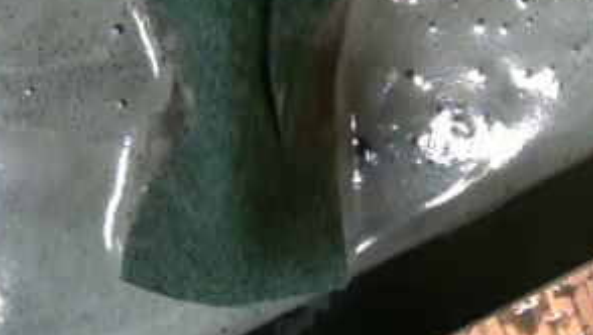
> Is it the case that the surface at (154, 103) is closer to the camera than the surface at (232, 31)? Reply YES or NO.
NO.
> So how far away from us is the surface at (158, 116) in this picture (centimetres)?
Approximately 16.5 cm.
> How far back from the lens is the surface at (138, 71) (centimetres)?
Approximately 16.2 cm.
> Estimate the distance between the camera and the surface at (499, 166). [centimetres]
Approximately 17.1 cm.
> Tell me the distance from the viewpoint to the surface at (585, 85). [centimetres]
Approximately 16.7 cm.
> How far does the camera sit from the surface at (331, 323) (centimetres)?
Approximately 16.7 cm.
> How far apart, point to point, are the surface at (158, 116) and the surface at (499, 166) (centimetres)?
Approximately 8.8 cm.
